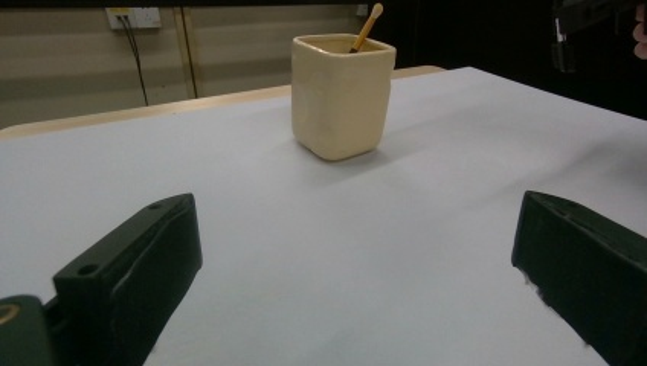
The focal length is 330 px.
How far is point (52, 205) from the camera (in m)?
0.270
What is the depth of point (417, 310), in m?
0.206
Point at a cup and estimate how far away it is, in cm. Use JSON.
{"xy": [341, 95], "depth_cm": 29.9}
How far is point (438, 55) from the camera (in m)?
1.393
